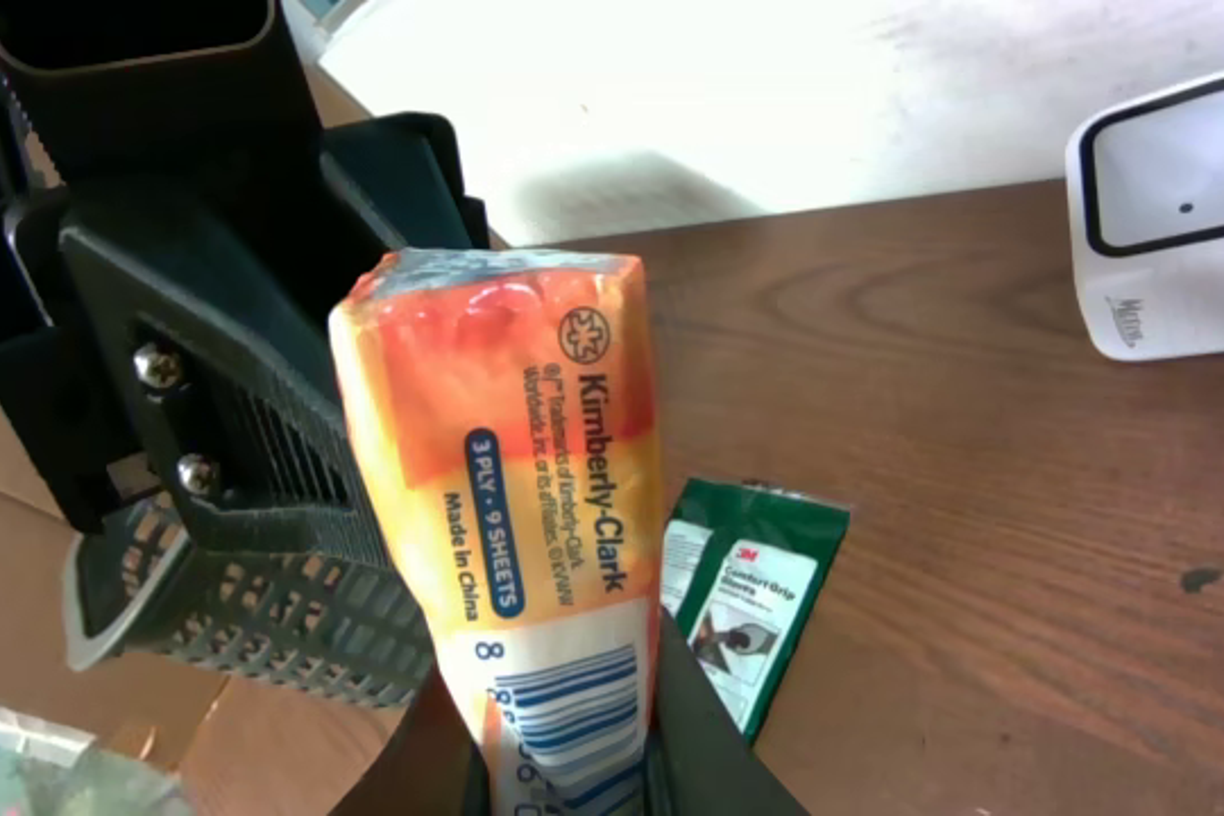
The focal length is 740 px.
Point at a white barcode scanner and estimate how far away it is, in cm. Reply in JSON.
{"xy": [1177, 223], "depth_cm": 36.0}
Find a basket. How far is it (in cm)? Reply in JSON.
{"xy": [284, 619], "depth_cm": 50.6}
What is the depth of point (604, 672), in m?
0.06
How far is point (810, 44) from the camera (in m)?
0.52
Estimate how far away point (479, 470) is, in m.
0.06
